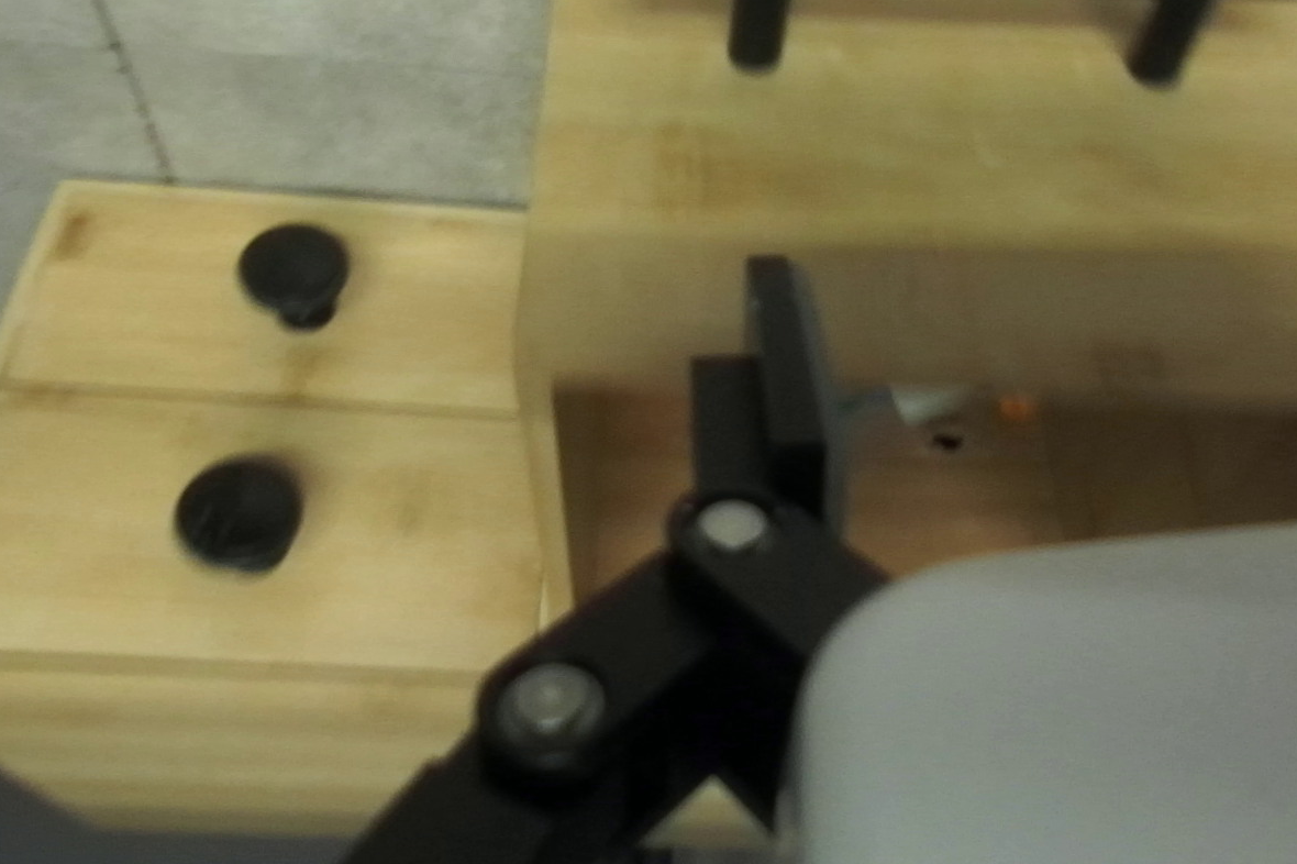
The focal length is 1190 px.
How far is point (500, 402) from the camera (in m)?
0.35
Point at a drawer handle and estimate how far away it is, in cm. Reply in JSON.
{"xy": [292, 264], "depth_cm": 35.0}
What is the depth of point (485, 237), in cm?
38.9
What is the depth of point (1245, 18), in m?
0.24
